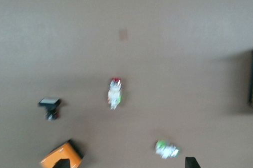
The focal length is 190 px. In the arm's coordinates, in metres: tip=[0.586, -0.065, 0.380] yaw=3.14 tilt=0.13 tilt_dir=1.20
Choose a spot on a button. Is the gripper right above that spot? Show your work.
Button: pixel (114, 92)
Spot straight below the gripper: (144, 82)
Gap right in the image ≈ -0.077 m
Gap up in the image ≈ -0.019 m
Image right, in the arm's axes = (cos(yaw), sin(yaw)) = (cos(3.14), sin(3.14)) = (-1.000, 0.002)
Image up, in the arm's axes = (-sin(yaw), cos(yaw)) = (-0.002, -1.000)
Move = gap right × image right + gap up × image up = -0.077 × (-1.000, 0.002) + (-0.019) × (-0.002, -1.000) = (0.077, 0.019) m
New position = tip + move = (0.586, -0.065) + (0.077, 0.019) = (0.663, -0.046) m
Distance to move = √(0.077² + 0.019²) = 0.079 m
Lined up (within 0.02 m)? 0.079 ≥ 0.02, so no
